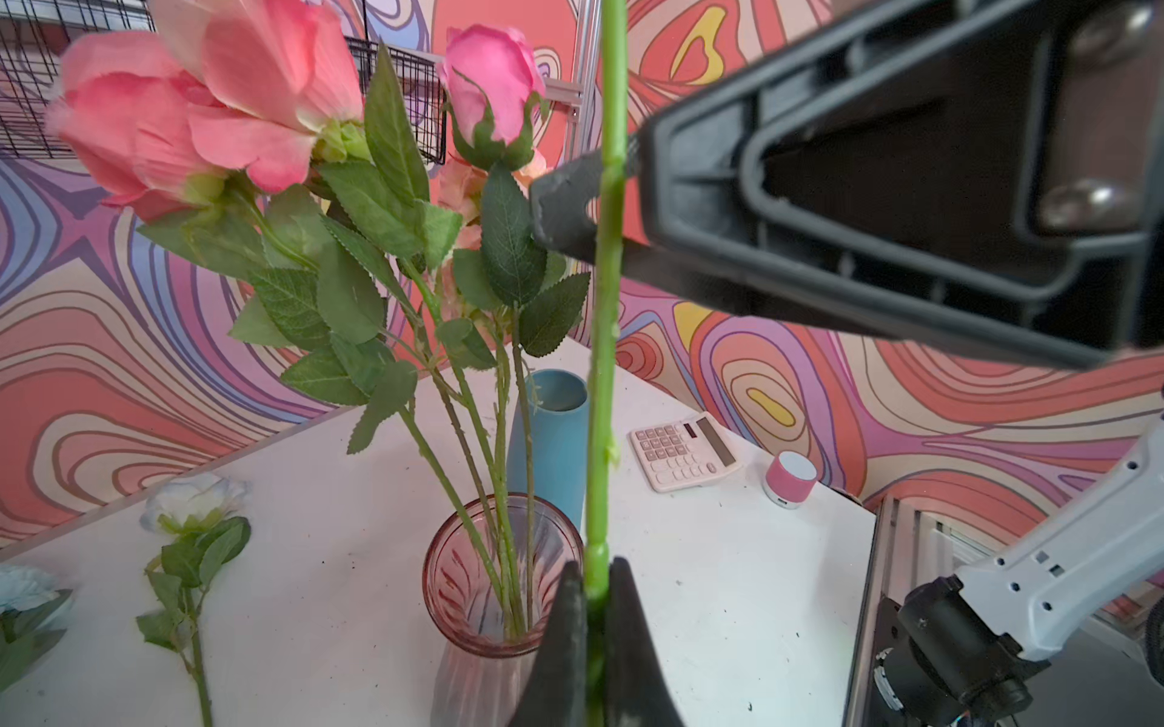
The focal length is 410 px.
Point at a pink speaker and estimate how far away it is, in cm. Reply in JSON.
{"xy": [791, 477], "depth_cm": 58.7}
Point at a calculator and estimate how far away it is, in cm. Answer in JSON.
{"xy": [683, 449], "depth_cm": 64.5}
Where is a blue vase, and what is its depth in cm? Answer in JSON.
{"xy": [555, 439], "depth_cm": 38.1}
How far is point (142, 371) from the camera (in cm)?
46.2
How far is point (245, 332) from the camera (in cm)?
23.0
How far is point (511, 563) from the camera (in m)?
0.271
